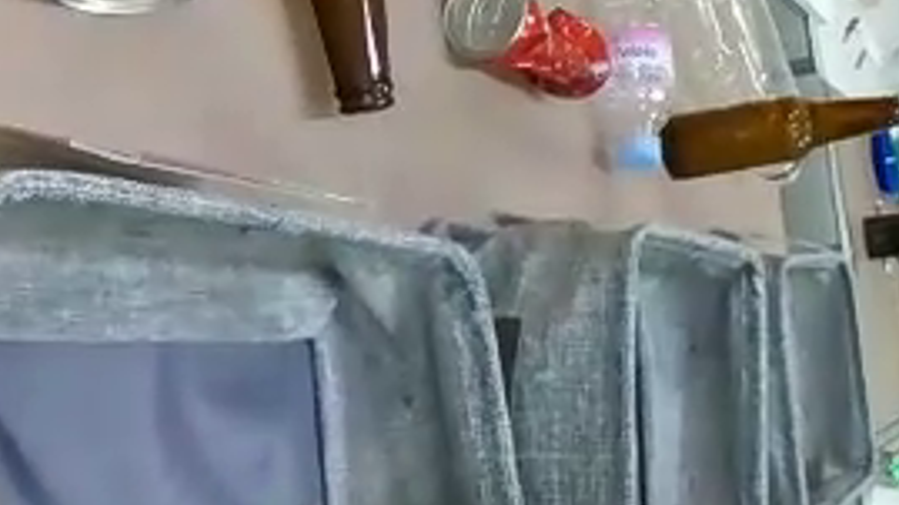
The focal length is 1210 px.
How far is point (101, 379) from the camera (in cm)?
38.9
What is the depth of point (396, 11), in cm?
62.3
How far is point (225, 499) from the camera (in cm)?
43.6
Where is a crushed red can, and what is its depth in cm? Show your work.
Pixel: (496, 25)
Edges: (511, 79), (540, 4)
Apparent size = sqrt((540 - 511)^2 + (79 - 4)^2) = 80 px
Actual size ≈ 4.8 cm
Depth = focal length * actual size / apparent size = 1210 * 4.8 / 80 = 72.6 cm
